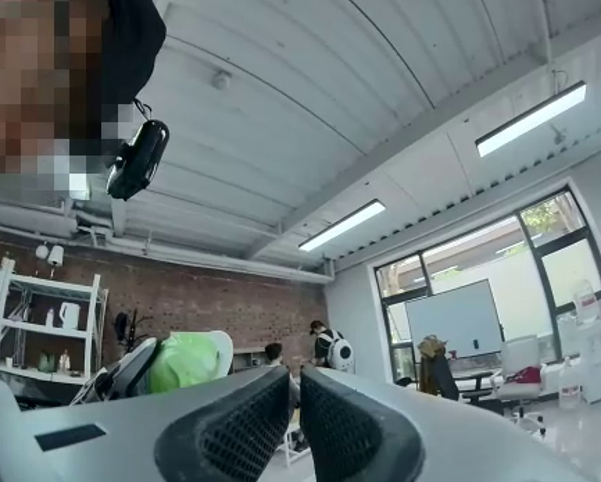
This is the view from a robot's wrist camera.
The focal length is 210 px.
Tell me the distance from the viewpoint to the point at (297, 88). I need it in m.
The point at (297, 88) sits about 1.318 meters away.
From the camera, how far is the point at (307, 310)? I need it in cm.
The camera is 396.3 centimeters from the point at (307, 310).
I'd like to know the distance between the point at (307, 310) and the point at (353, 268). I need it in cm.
The distance is about 124.6 centimeters.
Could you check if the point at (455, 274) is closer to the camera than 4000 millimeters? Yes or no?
Yes
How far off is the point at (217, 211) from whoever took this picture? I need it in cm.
About 243.6 centimeters from the camera.
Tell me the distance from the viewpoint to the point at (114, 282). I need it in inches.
The depth is 80.7 inches.
